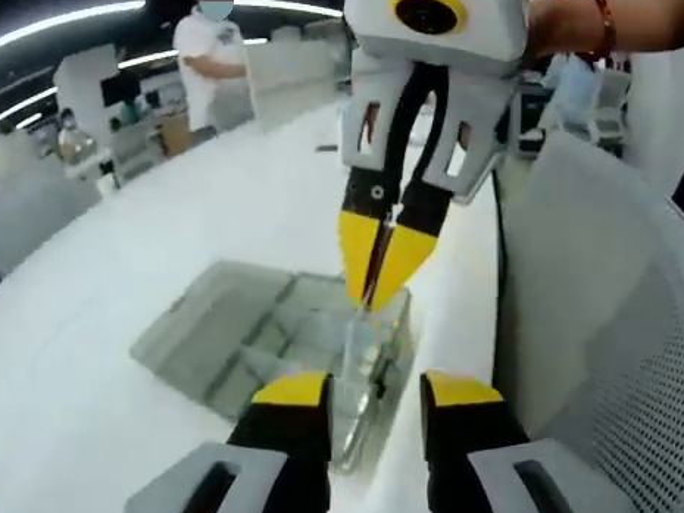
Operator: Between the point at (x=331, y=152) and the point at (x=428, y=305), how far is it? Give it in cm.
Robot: 58.8 centimetres.
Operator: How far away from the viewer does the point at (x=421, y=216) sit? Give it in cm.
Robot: 13.5 centimetres.
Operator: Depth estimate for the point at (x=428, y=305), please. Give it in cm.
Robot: 31.2 centimetres.
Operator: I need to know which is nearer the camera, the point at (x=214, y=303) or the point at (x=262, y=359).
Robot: The point at (x=262, y=359).
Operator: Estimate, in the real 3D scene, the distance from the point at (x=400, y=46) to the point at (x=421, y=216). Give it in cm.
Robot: 7.6 centimetres.
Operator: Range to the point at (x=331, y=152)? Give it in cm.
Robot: 78.9 centimetres.
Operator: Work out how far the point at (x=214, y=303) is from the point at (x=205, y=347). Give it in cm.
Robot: 6.6 centimetres.
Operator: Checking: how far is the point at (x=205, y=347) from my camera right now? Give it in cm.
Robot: 26.5 centimetres.
